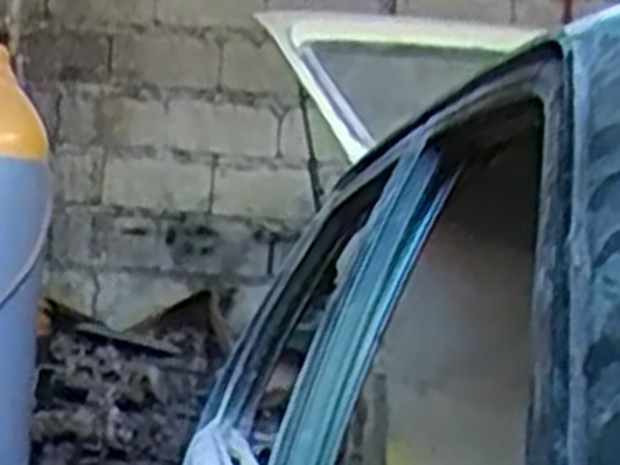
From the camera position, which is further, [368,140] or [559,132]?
[368,140]

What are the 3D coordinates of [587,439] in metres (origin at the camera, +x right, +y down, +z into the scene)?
(0.097, 0.073, 0.437)

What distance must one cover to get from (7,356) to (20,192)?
25.5cm

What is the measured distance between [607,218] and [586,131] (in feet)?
0.27

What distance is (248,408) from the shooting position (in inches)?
74.58

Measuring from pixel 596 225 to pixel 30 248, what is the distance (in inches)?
52.80

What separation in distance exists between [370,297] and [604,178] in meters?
0.55

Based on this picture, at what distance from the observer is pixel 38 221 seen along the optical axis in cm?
178.1

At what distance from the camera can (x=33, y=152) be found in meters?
1.76

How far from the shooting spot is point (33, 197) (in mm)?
1740

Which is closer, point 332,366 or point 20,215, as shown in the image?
point 332,366

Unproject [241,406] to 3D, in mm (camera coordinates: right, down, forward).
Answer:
(-107, 274, 1911)

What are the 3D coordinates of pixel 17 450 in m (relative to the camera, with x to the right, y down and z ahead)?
(-0.444, 0.332, 1.816)

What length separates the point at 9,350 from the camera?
1.79 meters

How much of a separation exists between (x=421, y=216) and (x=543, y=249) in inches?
20.42

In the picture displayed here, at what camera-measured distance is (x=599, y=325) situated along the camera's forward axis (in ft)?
1.56

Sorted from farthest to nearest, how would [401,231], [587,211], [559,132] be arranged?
1. [401,231]
2. [559,132]
3. [587,211]

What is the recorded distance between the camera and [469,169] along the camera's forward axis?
1.29m

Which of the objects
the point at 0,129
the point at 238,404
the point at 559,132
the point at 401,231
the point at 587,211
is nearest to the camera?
the point at 587,211

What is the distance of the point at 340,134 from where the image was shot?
1.88 metres

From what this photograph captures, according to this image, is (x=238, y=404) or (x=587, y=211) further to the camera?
(x=238, y=404)

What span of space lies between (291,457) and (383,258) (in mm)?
199

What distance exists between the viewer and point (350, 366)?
1114 millimetres
